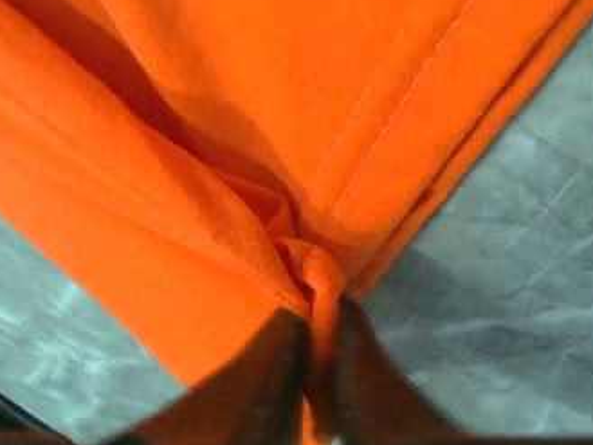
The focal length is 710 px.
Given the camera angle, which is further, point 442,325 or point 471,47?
point 442,325

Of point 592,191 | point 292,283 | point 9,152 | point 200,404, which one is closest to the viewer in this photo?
point 200,404

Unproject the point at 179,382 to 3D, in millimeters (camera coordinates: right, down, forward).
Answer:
(-35, 48, 216)

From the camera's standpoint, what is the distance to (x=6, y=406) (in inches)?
11.57

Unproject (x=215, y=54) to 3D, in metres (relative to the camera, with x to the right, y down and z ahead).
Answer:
(-0.015, -0.031, 0.134)

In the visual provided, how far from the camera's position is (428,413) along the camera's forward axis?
0.279 feet

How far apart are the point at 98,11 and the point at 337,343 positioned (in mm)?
81

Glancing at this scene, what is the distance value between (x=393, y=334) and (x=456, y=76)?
0.067m

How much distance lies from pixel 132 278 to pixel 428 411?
0.116 m

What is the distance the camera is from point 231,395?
9.3 cm

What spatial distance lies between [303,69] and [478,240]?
4.5 cm

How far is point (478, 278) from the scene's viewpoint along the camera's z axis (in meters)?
0.137

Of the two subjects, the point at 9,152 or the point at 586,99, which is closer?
the point at 586,99

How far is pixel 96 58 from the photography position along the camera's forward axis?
0.150 metres

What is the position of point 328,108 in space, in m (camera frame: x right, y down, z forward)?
(0.006, -0.020, 0.127)

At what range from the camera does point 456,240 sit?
134 mm

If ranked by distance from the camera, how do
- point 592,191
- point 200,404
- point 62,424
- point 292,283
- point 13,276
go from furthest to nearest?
point 62,424 > point 13,276 > point 292,283 > point 592,191 > point 200,404

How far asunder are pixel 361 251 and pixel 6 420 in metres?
0.219

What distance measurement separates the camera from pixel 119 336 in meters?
0.217

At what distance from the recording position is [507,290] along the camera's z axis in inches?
5.31

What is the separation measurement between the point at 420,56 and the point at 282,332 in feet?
0.168

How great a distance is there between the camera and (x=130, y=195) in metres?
0.154

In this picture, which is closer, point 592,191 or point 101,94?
point 592,191
